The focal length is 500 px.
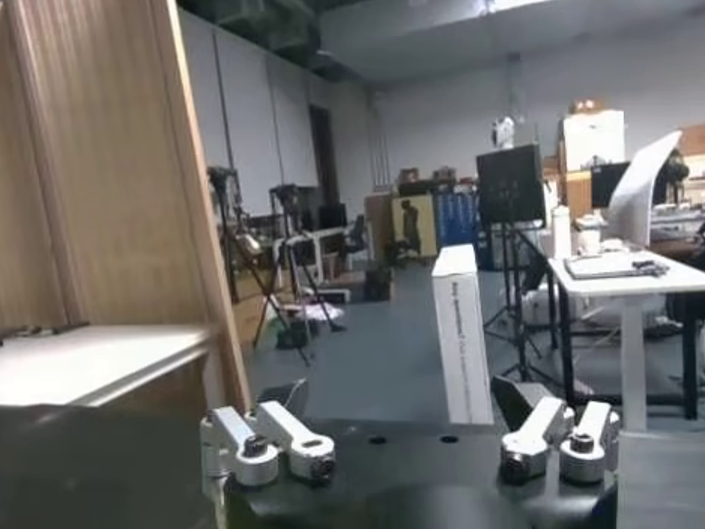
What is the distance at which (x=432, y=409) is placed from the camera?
2544 millimetres

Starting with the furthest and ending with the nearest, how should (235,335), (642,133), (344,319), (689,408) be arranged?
1. (642,133)
2. (344,319)
3. (689,408)
4. (235,335)

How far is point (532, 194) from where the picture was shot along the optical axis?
6.989 feet

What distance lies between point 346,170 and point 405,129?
3.403ft

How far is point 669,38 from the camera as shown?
616.5 cm

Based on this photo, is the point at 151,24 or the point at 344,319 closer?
the point at 151,24

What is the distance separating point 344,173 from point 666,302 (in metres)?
5.022

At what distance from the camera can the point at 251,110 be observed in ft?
21.394

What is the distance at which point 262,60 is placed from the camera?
674.5 cm

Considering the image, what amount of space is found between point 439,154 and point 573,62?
83.98 inches

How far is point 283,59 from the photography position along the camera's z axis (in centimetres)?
705.2

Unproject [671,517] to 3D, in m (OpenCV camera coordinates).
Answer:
(0.272, 0.216, 0.400)

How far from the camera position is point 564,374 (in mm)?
2163

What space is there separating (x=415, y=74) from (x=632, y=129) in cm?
304.2

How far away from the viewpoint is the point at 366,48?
6.775 meters

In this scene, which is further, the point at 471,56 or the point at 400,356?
the point at 471,56

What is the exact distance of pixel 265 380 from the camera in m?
3.288

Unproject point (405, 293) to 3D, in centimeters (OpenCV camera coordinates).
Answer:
(60.1, 33.2, 556.6)

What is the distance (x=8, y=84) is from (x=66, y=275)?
2.872 ft

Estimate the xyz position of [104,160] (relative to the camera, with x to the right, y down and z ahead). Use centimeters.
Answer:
(-84.9, -35.8, 174.4)

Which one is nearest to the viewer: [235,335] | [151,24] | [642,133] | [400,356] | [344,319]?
[235,335]

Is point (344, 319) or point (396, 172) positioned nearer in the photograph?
point (344, 319)

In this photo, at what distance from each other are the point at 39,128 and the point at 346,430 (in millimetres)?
1704
